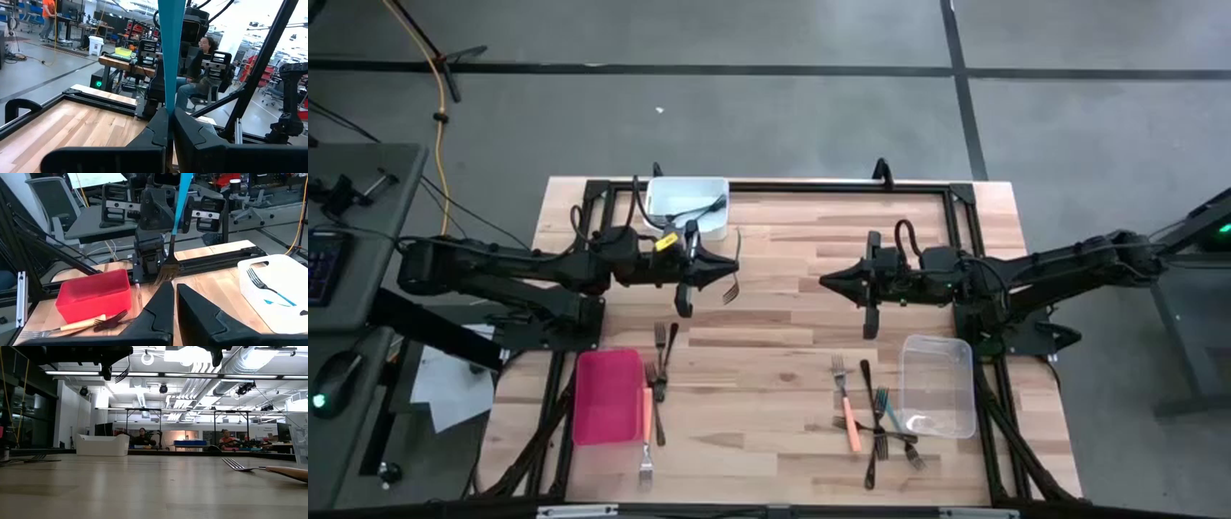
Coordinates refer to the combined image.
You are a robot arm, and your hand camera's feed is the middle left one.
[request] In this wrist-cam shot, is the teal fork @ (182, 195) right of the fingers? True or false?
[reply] True.
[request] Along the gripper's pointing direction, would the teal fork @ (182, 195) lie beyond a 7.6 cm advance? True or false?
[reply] True.
